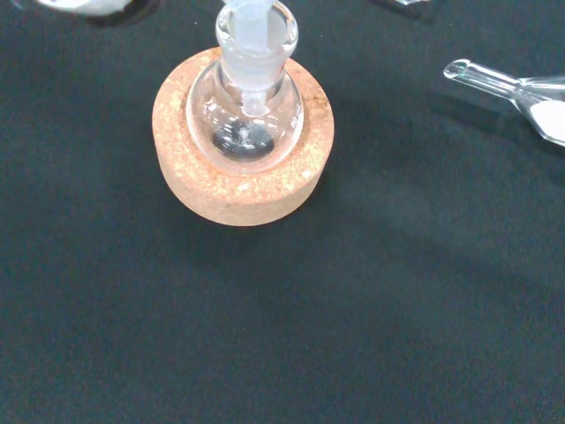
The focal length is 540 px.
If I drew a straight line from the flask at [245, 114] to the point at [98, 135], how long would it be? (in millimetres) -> It's about 81 millimetres.
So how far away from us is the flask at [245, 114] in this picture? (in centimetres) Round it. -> Close to 22 centimetres.
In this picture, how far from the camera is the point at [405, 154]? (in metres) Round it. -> It's roughly 0.27 metres from the lens.
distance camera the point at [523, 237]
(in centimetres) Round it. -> About 26 centimetres.
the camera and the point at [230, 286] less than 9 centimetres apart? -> no
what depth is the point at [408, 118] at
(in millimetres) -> I'd say 280 millimetres.
